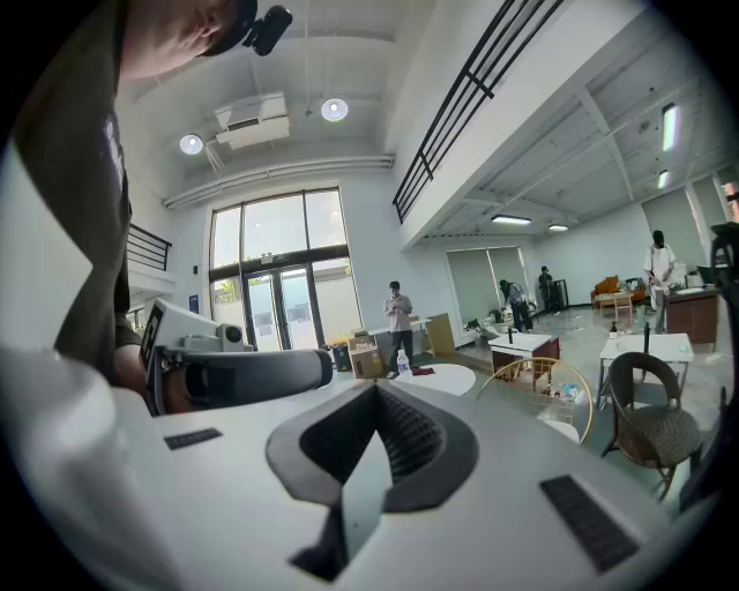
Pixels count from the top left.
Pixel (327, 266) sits 3.9 m from the camera.
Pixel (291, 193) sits 3.9 m from the camera.
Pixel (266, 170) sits 3.2 m from the camera.
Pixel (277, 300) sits 3.6 m from the camera.
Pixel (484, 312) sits 4.4 m from the camera.
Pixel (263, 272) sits 3.6 m from the camera.
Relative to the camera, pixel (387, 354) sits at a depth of 3.1 m.
